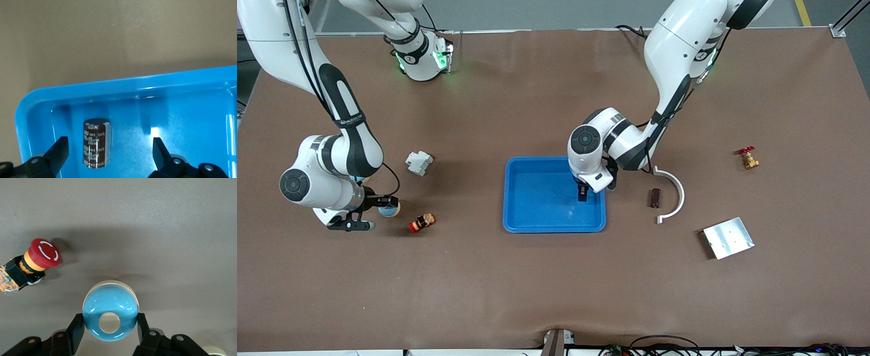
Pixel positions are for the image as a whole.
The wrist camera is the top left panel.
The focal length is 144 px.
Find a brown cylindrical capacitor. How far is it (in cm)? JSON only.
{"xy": [97, 142], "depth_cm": 14.7}
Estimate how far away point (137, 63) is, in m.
0.17
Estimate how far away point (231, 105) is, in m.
0.16
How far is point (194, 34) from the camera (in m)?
0.16
